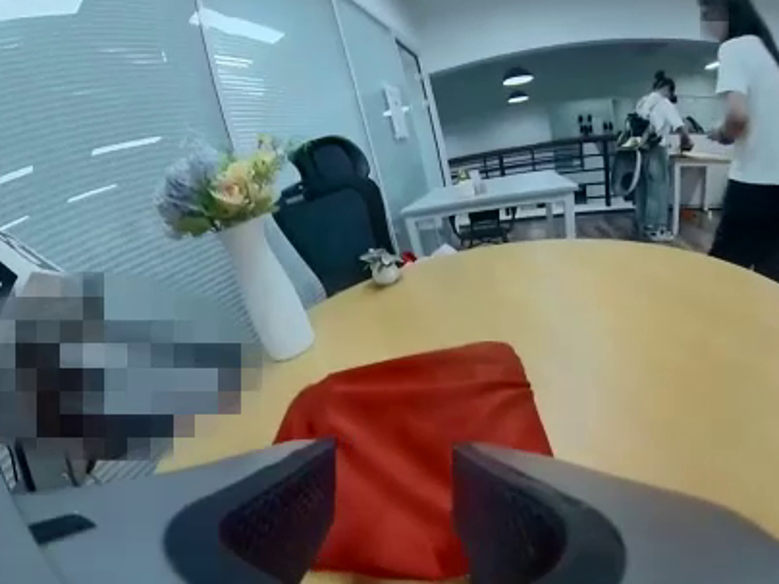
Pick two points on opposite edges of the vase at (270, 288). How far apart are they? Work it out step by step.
Physical size ≈ 8.2 cm
Endpoints: (244, 299), (290, 280)
Apparent size = √((290 - 244)² + (299 - 280)²) = 50 px
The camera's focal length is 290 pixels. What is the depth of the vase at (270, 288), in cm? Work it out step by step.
Depth = focal length · physical size / apparent size = 290 · 8.2 / 50 = 47.6 cm
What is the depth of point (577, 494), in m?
0.061
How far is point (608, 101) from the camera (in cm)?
319.9
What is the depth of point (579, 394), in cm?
26.4
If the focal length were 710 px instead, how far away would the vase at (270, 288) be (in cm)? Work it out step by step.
Depth = focal length · physical size / apparent size = 710 · 8.2 / 50 = 116.4 cm
